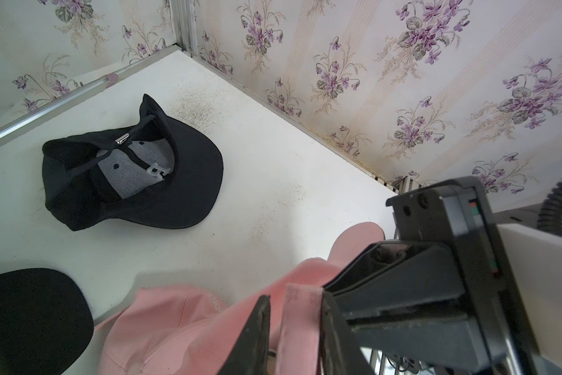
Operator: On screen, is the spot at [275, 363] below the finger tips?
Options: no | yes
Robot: yes
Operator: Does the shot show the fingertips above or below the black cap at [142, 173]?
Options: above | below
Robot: below
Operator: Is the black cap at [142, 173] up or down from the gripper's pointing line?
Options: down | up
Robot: down
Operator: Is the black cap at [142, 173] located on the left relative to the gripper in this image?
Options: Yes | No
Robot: Yes
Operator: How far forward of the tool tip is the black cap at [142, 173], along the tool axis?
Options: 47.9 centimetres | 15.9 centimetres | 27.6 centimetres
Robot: 27.6 centimetres
